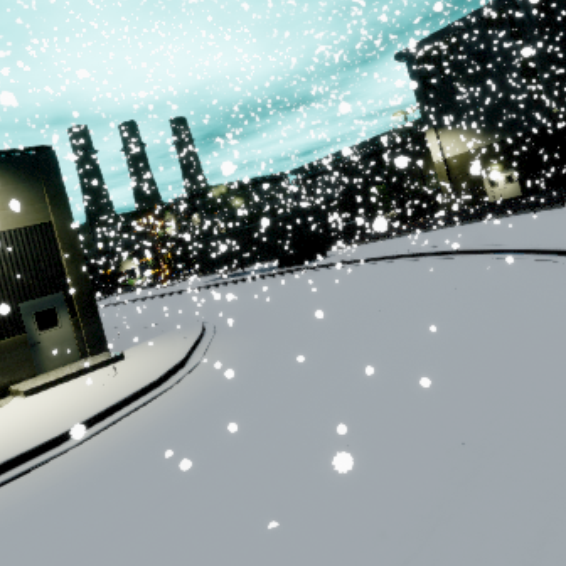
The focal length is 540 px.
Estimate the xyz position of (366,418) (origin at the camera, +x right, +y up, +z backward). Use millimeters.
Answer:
(1241, -1950, -8314)

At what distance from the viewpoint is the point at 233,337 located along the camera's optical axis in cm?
1812

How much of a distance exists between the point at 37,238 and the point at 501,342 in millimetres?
15464

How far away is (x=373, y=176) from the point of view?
57.8 metres

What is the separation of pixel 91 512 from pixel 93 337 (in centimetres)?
1243

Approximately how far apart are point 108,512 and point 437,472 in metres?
4.36

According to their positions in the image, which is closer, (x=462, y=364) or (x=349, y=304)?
(x=462, y=364)

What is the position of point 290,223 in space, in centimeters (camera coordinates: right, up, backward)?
(53, 422, -3632)

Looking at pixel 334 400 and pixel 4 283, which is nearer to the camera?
pixel 334 400

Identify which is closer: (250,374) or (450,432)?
(450,432)

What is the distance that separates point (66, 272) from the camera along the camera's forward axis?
19.1 m

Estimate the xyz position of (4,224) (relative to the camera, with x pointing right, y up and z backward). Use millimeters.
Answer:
(-9388, 2043, -18064)

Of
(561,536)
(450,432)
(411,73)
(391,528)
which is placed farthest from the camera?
(411,73)

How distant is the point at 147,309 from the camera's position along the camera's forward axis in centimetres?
4006

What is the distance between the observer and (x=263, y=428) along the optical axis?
912 cm

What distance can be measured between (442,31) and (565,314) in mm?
41090

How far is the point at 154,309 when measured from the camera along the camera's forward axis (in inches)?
1512

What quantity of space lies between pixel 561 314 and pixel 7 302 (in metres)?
16.3

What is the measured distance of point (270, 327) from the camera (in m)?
18.0

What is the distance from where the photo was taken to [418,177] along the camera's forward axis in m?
53.5

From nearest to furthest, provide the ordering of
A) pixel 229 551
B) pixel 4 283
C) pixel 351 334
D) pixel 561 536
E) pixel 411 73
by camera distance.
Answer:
1. pixel 561 536
2. pixel 229 551
3. pixel 351 334
4. pixel 4 283
5. pixel 411 73

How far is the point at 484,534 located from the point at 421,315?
29.3 ft

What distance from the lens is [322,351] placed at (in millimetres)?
13017
